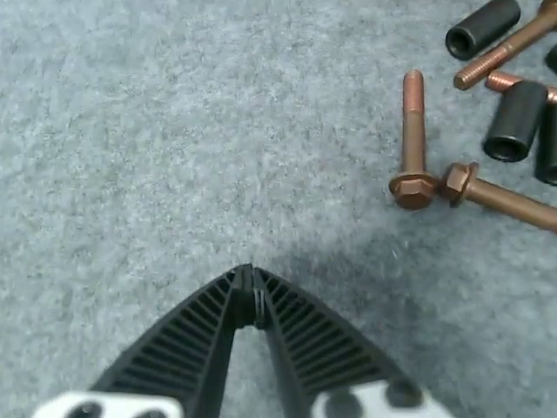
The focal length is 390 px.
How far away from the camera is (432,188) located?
166 millimetres

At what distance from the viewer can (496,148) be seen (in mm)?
179

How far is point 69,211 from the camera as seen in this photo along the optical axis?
0.193m

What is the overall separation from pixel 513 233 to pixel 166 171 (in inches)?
6.34

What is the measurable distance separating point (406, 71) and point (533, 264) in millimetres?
112

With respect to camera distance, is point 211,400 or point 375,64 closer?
point 211,400

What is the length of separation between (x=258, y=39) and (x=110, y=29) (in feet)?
0.308

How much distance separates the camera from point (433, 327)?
0.155m

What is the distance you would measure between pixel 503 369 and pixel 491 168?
0.086 metres

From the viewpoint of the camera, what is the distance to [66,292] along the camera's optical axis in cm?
17.6

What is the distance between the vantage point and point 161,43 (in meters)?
0.234

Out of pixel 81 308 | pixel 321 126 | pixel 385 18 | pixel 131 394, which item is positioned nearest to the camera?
pixel 131 394

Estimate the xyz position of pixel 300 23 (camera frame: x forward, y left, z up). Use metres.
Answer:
(0.230, -0.014, 0.108)

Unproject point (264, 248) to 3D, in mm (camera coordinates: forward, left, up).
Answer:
(176, 6, -18)

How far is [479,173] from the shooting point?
0.589 ft

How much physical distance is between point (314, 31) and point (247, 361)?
0.589 feet

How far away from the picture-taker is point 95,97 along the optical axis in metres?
0.221

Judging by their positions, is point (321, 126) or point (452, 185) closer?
point (452, 185)

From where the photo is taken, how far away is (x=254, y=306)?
0.377 feet

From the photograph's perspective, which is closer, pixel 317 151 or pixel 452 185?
pixel 452 185

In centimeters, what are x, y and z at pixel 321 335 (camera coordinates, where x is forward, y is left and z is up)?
(9.1, -1.0, -2.9)

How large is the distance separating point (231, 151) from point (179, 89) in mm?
52

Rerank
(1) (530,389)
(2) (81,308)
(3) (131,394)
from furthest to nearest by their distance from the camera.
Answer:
1. (2) (81,308)
2. (1) (530,389)
3. (3) (131,394)
